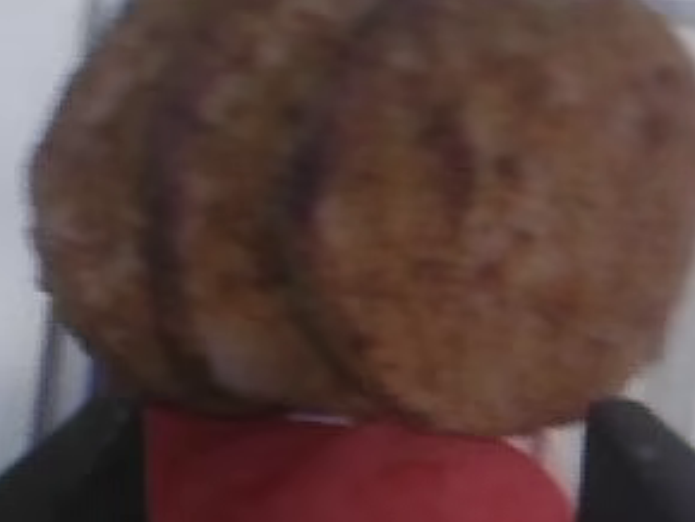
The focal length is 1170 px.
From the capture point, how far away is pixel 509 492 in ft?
0.791

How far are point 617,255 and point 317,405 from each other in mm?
64

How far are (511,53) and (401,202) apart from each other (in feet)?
0.111

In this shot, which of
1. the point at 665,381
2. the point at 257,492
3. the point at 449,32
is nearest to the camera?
the point at 449,32

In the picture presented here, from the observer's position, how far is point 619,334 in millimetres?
227

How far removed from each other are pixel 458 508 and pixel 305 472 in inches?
1.32

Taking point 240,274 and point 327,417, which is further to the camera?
point 327,417

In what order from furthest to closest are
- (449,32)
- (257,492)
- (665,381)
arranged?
(665,381) > (257,492) > (449,32)

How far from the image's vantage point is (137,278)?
0.209 m

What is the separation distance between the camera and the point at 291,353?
0.213 m

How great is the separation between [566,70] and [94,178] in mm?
87

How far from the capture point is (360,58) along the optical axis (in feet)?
0.654

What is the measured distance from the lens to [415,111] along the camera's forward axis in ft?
0.660

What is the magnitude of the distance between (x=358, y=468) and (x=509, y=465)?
0.033 m

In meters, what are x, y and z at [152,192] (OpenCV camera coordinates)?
(-0.034, -0.012, 0.204)

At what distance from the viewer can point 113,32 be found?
20.7cm

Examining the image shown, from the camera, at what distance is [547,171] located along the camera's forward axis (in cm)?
21.6

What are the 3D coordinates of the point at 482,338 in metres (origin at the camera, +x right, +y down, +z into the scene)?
(0.025, 0.014, 0.214)

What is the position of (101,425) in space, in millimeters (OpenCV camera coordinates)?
(-23, 15, 110)

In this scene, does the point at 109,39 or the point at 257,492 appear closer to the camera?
the point at 109,39

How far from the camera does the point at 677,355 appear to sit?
24.7 centimetres

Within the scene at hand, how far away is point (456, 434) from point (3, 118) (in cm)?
13.2
